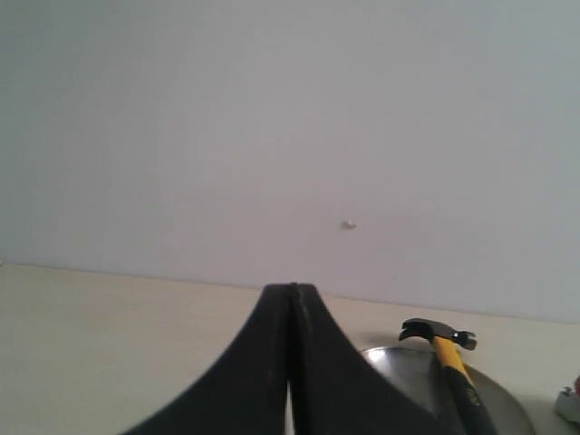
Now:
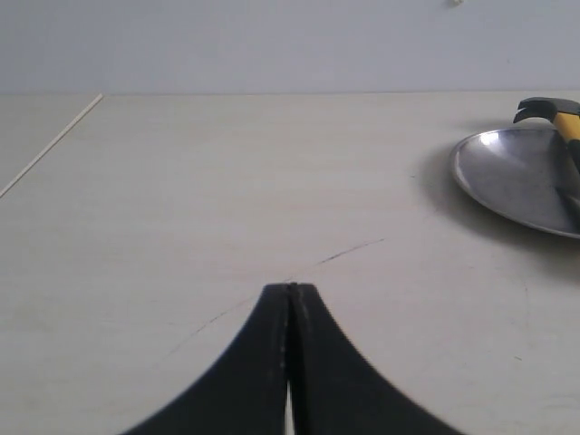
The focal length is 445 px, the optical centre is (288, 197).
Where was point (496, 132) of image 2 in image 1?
[382, 349]
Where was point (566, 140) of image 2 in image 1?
[442, 366]
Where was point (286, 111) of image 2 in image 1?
[194, 301]
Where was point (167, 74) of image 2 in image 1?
[78, 250]
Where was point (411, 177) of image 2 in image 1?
hidden
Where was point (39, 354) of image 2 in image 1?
out of view
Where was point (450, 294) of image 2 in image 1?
out of view
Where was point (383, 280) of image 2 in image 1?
out of view
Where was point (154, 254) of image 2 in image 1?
out of view
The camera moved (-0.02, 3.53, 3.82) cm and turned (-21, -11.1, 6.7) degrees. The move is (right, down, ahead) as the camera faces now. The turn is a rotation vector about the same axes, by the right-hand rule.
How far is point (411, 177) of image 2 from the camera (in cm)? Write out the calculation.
Same point in image 1: hidden, so can't triangulate
Estimated depth ~ 47.8 cm
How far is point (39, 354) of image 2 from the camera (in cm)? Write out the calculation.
Same point in image 1: out of view, so can't triangulate
Estimated depth ~ 31.6 cm
